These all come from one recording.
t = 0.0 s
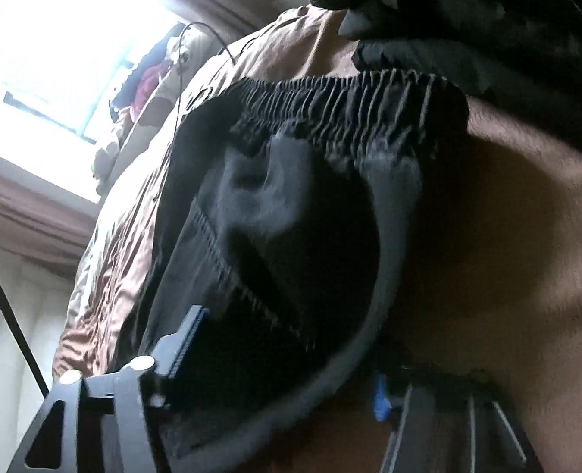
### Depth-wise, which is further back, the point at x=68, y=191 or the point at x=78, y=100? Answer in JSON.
{"value": "point at x=78, y=100"}

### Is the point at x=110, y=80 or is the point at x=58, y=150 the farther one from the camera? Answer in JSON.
{"value": "point at x=110, y=80"}

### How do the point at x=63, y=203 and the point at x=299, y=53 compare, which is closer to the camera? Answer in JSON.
{"value": "point at x=299, y=53"}

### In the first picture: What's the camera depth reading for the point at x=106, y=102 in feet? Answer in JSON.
{"value_ft": 5.7}

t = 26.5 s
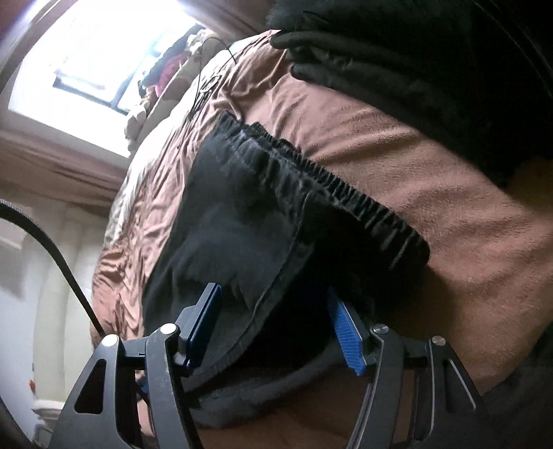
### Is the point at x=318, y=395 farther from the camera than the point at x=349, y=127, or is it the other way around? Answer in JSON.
{"value": "point at x=349, y=127"}

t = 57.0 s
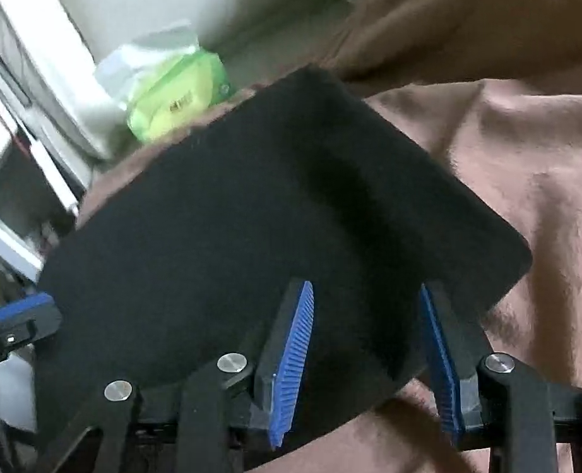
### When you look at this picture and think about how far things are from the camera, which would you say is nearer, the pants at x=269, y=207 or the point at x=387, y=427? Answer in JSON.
{"value": "point at x=387, y=427"}

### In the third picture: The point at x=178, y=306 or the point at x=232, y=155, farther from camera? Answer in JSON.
{"value": "point at x=232, y=155"}

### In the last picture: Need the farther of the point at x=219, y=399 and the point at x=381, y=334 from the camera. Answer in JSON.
{"value": "point at x=381, y=334"}

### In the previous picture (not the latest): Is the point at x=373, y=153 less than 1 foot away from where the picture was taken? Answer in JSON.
{"value": true}

